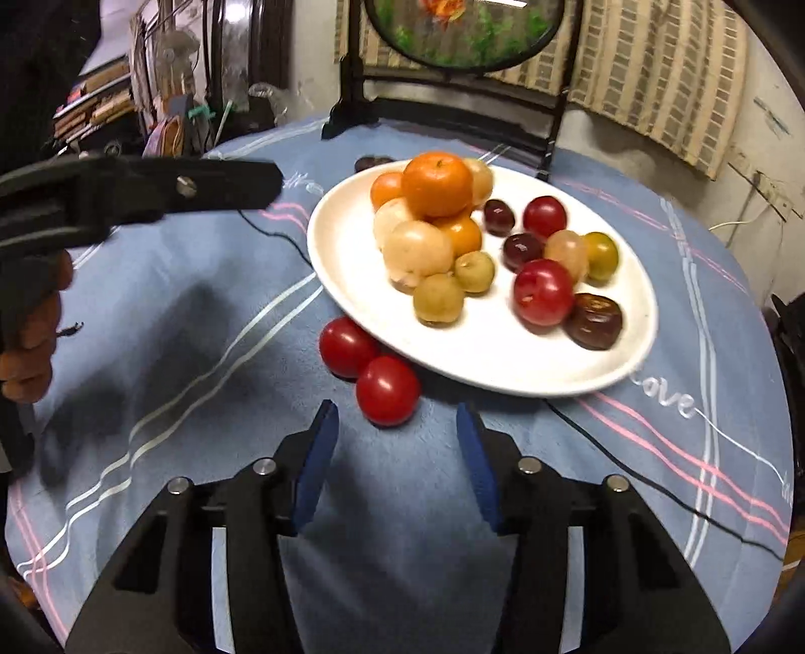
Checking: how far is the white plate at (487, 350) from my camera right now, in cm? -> 16.4cm.
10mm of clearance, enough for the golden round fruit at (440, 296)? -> No.
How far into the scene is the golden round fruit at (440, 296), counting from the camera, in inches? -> 6.3in.
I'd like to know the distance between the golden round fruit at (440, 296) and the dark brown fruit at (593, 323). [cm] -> 9.3cm.
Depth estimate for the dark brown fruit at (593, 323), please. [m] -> 0.154m.
